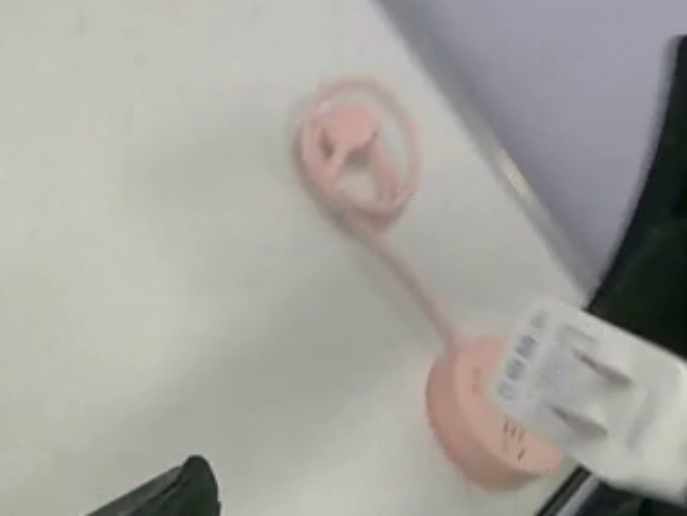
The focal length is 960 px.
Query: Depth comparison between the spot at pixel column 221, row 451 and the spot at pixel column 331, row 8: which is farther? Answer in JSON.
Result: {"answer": "spot at pixel column 331, row 8"}
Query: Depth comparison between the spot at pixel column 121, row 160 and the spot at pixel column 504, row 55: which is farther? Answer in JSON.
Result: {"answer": "spot at pixel column 504, row 55"}
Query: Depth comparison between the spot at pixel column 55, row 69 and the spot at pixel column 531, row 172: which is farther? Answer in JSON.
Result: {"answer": "spot at pixel column 531, row 172"}
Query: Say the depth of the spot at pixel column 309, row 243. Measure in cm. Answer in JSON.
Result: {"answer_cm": 62}
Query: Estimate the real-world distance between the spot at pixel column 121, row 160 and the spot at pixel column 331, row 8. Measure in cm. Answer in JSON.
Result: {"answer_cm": 28}
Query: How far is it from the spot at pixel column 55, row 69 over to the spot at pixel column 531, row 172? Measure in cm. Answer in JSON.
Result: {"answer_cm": 44}
